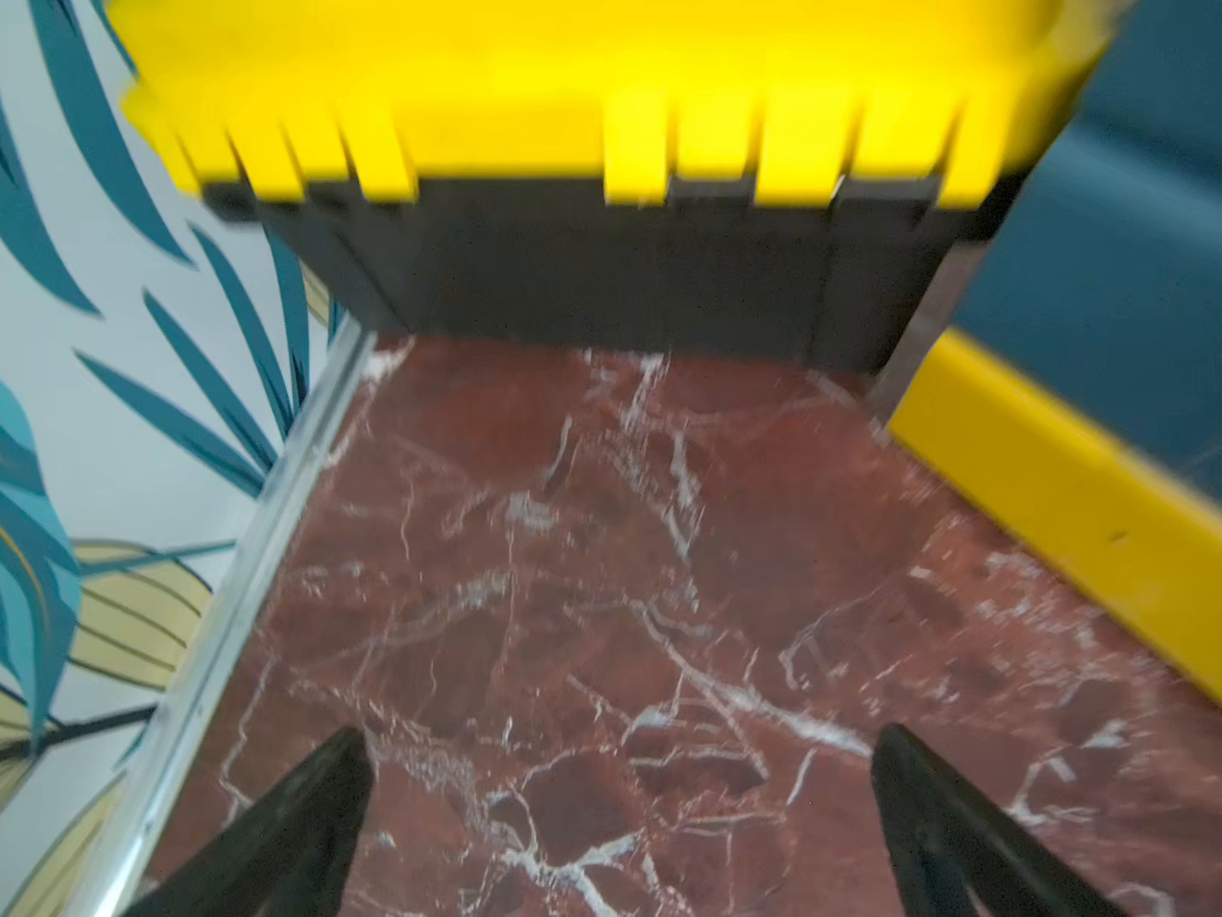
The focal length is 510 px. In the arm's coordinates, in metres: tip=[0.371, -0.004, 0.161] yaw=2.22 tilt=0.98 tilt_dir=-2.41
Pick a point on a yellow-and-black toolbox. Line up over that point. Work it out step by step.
Yellow-and-black toolbox: at (598, 118)
Spot straight below the gripper: (655, 754)
Error right in the image: about -0.005 m
Error up in the image: about 0.171 m
Image right, in the arm's axes = (cos(yaw), sin(yaw)) = (cos(2.22), sin(2.22)) = (-0.605, 0.797)
Image up, in the arm's axes = (-sin(yaw), cos(yaw)) = (-0.797, -0.605)
Move = error right * image right + error up * image up = -0.005 * (-0.605, 0.797) + 0.171 * (-0.797, -0.605) = (-0.133, -0.107) m
Target = tip + move = (0.371, -0.004) + (-0.133, -0.107) = (0.238, -0.111) m
Distance to move = sqrt((-0.133)^2 + (-0.107)^2) = 0.171 m
Lined up already (within 0.02 m)? 0.171 >= 0.02, so no
